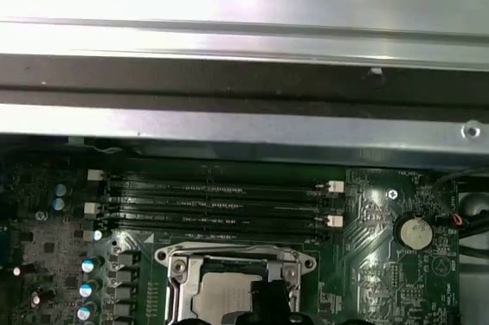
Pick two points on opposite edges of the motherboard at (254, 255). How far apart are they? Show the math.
True span ≈ 29.1 cm
Opposite edges: (6, 258), (457, 254)
Apparent span = √((457 − 6)² + (258 − 254)²) = 451 px
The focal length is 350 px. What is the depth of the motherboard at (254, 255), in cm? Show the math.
Distance from the camera = focal length × true span / apparent span = 350 × 29.1 / 451 = 22.6 cm
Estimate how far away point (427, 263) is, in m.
0.217
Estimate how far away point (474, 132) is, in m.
0.075
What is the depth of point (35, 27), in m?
0.261
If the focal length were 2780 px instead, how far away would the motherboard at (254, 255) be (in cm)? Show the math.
Distance from the camera = focal length × true span / apparent span = 2780 × 29.1 / 451 = 179.4 cm
